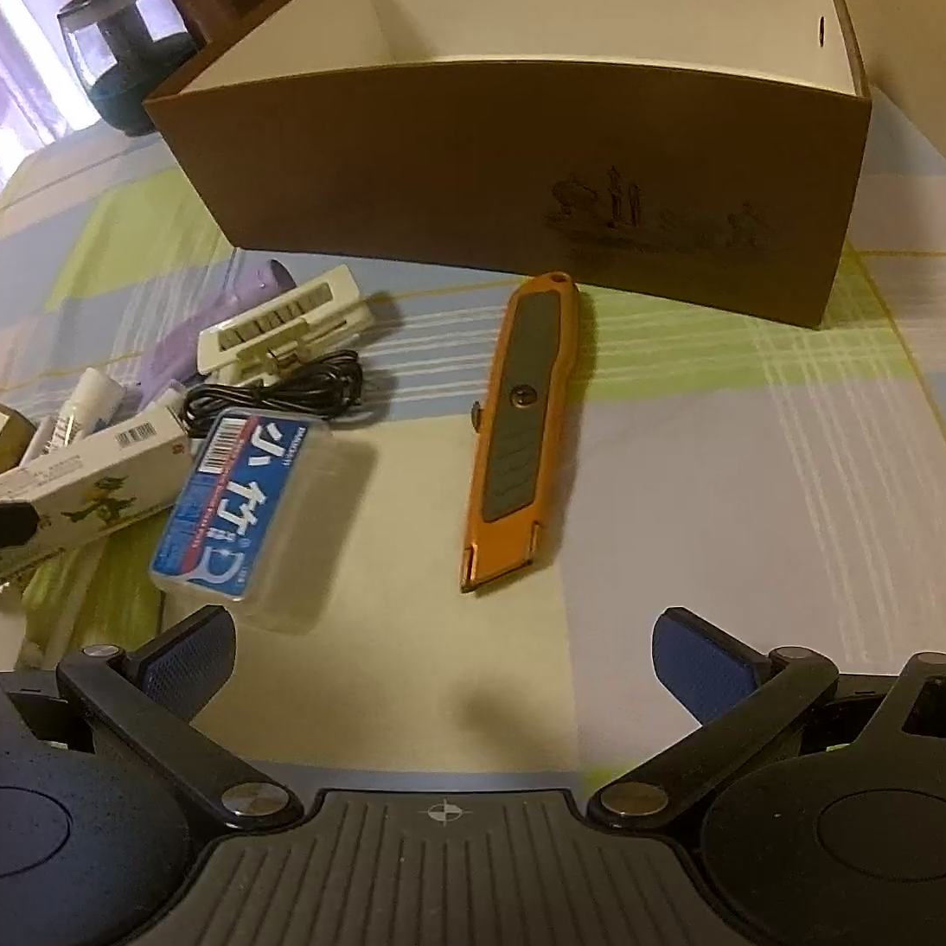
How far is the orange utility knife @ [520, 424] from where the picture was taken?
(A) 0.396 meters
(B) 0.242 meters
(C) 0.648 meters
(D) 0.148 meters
B
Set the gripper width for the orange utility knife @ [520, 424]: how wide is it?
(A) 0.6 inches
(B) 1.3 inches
B
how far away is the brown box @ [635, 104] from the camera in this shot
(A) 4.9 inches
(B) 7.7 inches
B
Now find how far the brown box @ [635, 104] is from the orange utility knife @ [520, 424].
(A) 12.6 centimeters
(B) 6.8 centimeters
A
